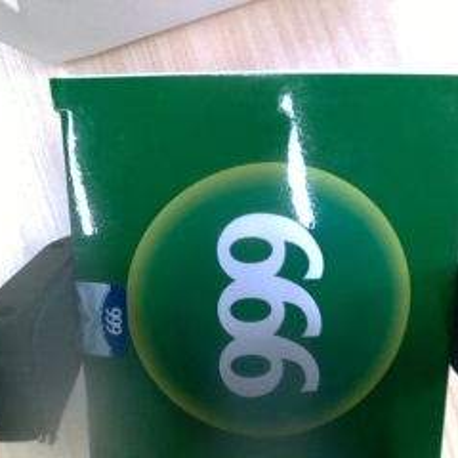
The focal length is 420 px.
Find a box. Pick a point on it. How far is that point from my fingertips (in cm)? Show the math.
Where the fingertips would meet: pixel (255, 252), depth ≈ 11.2 cm
Box: pixel (268, 191), depth ≈ 7.4 cm
Ahead = object depth − fingertip depth = 7.4 − 11.2 = -3.8 cm
Right of the fingertips ≈ -0.1 cm
Down from the fingertips ≈ -1.3 cm
Distance = √(ahead² + right² + down²) = √((-3.8)² + (-0.1)² + (-1.3)²) = 4.0 cm
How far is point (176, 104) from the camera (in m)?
0.072
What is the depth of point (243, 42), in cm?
17.1
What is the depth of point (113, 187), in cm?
7.6
